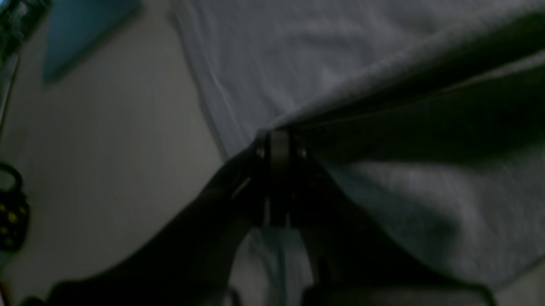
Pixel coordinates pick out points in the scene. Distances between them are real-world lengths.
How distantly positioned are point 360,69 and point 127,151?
25.2cm

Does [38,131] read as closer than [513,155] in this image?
No

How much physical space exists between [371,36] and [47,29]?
0.634 m

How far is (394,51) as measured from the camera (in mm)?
165

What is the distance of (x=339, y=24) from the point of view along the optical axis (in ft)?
0.621

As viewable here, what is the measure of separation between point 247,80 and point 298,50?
0.173ft

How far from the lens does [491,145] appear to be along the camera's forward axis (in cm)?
12.7

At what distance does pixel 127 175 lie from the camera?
0.811ft

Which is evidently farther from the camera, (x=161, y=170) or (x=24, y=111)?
(x=24, y=111)

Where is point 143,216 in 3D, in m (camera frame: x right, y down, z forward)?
(-0.129, 0.059, 0.222)

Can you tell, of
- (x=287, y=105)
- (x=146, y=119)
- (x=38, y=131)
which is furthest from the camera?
(x=38, y=131)

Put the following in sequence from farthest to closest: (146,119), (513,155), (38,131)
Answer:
1. (38,131)
2. (146,119)
3. (513,155)

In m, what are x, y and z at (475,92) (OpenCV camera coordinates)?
(0.113, -0.036, 0.130)

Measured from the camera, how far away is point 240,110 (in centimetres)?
20.7

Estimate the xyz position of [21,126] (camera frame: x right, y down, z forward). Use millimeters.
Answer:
(-445, -51, 394)

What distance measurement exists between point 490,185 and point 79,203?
37.9 cm

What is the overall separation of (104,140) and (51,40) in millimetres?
335

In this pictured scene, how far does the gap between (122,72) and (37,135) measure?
7.84 inches

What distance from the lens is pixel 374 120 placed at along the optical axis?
0.471 ft

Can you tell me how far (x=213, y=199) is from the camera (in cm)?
7.0

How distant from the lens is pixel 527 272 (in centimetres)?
11.0

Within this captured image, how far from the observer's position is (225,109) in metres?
0.215

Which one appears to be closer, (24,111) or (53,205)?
(53,205)
